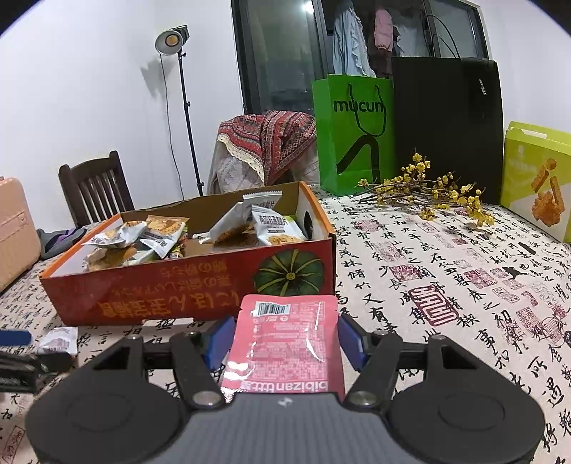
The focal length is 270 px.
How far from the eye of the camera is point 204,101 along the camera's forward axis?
5.041ft

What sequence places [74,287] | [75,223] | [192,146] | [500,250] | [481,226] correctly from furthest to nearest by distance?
[192,146] → [75,223] → [481,226] → [500,250] → [74,287]

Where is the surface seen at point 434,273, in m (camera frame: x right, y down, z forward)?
(0.165, 0.018, 0.264)

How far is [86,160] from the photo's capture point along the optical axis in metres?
0.844

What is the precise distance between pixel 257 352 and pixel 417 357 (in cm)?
7.7

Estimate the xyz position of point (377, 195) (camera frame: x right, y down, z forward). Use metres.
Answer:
(0.173, -0.119, 0.480)

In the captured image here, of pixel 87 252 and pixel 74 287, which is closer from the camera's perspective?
pixel 74 287

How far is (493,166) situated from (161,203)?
175.5cm

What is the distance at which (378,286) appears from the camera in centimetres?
25.9

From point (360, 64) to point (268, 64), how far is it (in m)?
0.976

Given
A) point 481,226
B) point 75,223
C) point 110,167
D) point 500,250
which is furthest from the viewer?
point 110,167

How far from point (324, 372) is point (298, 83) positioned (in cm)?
215.6

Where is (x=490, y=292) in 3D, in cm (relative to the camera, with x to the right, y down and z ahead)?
(21.5, 3.7, 21.8)

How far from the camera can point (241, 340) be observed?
0.439ft

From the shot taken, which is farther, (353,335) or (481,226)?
(481,226)

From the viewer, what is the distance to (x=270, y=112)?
1136 mm

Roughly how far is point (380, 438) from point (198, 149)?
1.876 meters

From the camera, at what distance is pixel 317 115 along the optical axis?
0.544 m

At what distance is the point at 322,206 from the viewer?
51.7 cm

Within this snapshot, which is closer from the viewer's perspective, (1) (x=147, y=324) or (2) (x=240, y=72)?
(1) (x=147, y=324)

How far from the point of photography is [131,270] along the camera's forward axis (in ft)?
0.667

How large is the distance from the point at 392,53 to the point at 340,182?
8.784ft

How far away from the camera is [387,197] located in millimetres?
485
